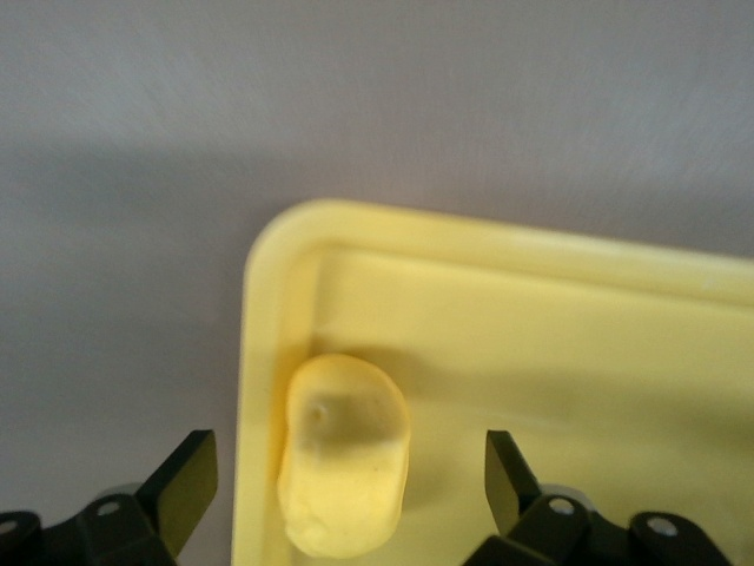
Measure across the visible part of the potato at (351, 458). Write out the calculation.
Actual size ~ 5.8 cm
Endpoints: (283, 450), (408, 466)
Size in the image = sqrt((408 - 283)**2 + (466 - 450)**2) = 126 px
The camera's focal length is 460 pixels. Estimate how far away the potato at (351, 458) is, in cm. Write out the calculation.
Distance = focal length * actual size / size in the image = 460 * 5.8 / 126 = 21.2 cm
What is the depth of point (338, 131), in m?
0.192
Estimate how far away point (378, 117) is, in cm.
18.9
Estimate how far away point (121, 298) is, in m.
0.225
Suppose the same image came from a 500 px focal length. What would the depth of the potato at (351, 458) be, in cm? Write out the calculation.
Distance = focal length * actual size / size in the image = 500 * 5.8 / 126 = 23.0 cm
